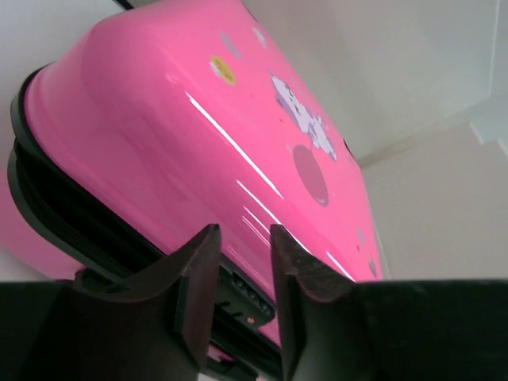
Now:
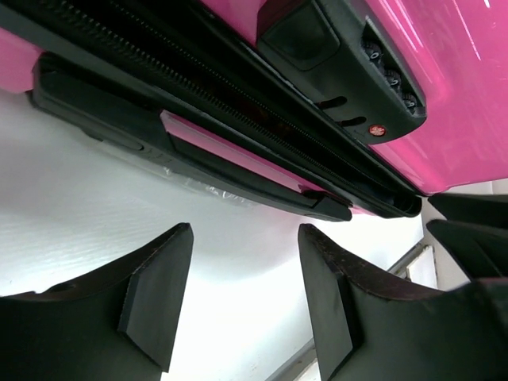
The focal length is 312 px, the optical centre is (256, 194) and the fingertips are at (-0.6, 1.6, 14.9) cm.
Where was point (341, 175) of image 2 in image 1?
[242, 350]
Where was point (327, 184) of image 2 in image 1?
[235, 356]
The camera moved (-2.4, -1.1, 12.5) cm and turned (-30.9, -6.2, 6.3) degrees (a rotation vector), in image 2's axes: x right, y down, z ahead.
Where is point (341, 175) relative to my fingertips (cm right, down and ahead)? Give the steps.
Match in image 1: (242, 350)
Lens distortion: small
Without the rotation = (242, 350) rotated by (30.9, 6.2, -6.3) degrees = (283, 169)
Parallax in x = 283 - 341 = -58 px
Pixels from centre = 283 - 256 = 27 px
Depth = (focal length × move right - pixels from centre × move ahead) / parallax = (312 × (-2.4) - 27 × 12.5) / (-58) = (-748.8 - 337.5) / (-58) = -1086.3 / (-58) = 18.7 cm
Right of the camera = (x - centre x) × depth / focal length = (341 - 256) × 18.7 / 312 = 5.1 cm
Down from the camera = (y - centre y) × depth / focal length = (175 - 194) × 18.7 / 312 = -1.1 cm
From the fingertips = (right, down, depth) - fingertips = (5.1, -1.1, 18.7) - (-0.6, 1.6, 14.9) = (5.7, -2.7, 3.8) cm
Between the fingers? no
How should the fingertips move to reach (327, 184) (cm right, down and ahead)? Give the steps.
Match in image 1: (235, 356)
Lens distortion: small
Without the rotation = (235, 356) rotated by (30.9, 6.2, -6.3) degrees = (277, 175)
Parallax in x = 277 - 327 = -50 px
Pixels from centre = 277 - 256 = 21 px
Depth = (focal length × move right - pixels from centre × move ahead) / parallax = (312 × (-2.4) - 21 × 12.5) / (-50) = (-748.8 - 262.5) / (-50) = -1011.3 / (-50) = 20.2 cm
Right of the camera = (x - centre x) × depth / focal length = (327 - 256) × 20.2 / 312 = 4.6 cm
Down from the camera = (y - centre y) × depth / focal length = (184 - 194) × 20.2 / 312 = -0.6 cm
From the fingertips = (right, down, depth) - fingertips = (4.6, -0.6, 20.2) - (-0.6, 1.6, 14.9) = (5.2, -2.2, 5.3) cm
Between the fingers? no
